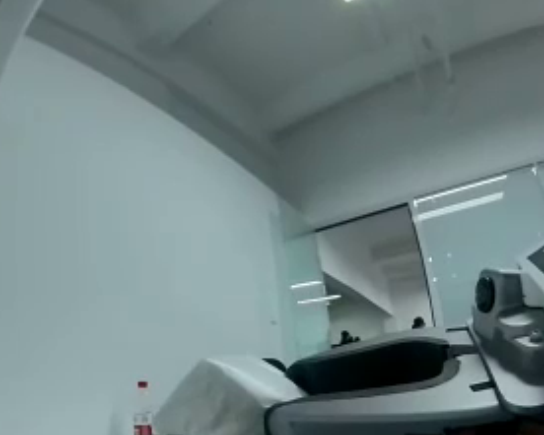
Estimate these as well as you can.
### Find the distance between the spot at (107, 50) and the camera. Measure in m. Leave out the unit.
1.57

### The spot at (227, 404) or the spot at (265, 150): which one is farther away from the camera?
spot at (265, 150)

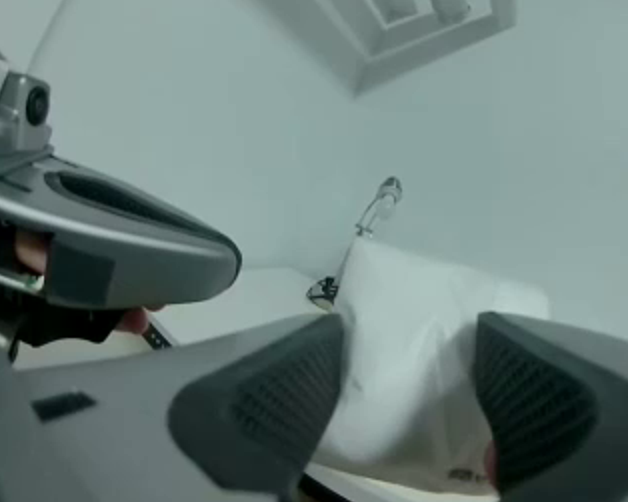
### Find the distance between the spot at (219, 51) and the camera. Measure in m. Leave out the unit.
0.65

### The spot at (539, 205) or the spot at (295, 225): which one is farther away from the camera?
spot at (295, 225)

